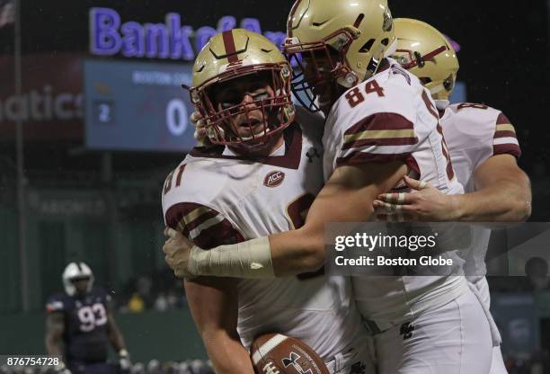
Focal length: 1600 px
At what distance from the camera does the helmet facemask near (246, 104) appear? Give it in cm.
It's roughly 396.7 centimeters from the lens.
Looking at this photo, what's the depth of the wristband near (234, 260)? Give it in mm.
Somewhere near 3857 millimeters.
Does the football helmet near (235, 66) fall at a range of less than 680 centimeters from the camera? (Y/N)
Y
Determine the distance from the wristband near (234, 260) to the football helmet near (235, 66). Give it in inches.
Just about 19.3 inches.
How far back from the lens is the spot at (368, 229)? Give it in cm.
Somewhere near 396.9 centimeters.
